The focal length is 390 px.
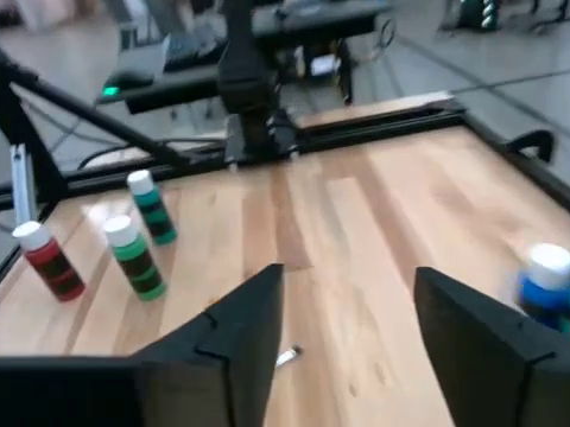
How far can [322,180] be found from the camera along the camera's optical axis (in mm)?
604

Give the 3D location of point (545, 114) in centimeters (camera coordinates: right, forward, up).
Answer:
(178.7, 249.9, 68.0)

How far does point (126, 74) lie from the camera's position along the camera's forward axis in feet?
3.162

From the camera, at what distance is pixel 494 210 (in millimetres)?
472

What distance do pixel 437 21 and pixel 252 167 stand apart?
5.387 meters

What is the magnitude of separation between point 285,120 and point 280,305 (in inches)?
24.29

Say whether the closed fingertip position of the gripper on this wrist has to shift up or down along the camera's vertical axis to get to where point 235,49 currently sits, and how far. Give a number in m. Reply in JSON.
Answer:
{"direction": "up", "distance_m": 0.263}

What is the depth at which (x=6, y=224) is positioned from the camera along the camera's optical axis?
691mm

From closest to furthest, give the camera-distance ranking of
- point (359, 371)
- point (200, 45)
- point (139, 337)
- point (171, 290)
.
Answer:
point (359, 371)
point (139, 337)
point (171, 290)
point (200, 45)

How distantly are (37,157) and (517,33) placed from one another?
4.960m

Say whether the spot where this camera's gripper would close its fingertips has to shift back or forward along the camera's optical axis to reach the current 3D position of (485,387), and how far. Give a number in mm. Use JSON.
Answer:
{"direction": "back", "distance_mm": 41}

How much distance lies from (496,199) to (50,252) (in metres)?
0.543

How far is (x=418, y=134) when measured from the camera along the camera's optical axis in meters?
0.675

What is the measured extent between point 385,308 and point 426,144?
370 mm

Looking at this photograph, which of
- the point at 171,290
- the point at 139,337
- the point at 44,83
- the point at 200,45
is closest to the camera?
the point at 139,337

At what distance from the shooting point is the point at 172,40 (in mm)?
1307

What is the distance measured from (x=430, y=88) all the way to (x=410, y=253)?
10.327ft

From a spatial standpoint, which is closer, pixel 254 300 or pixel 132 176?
pixel 254 300

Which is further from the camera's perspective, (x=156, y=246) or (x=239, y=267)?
(x=156, y=246)

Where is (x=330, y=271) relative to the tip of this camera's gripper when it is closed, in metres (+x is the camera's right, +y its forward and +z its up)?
(0.034, 0.330, -0.047)

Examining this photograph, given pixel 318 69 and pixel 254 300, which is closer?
pixel 254 300

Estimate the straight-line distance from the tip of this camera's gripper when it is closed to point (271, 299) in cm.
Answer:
3.0

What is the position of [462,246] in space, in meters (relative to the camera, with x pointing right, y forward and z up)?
(0.206, 0.431, -0.038)

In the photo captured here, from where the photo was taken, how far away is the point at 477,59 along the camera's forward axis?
3.604 meters

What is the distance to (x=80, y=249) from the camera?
1.840ft

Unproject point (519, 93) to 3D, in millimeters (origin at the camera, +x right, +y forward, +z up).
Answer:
(1812, 2834, 932)

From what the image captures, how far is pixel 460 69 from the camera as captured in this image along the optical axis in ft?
11.266
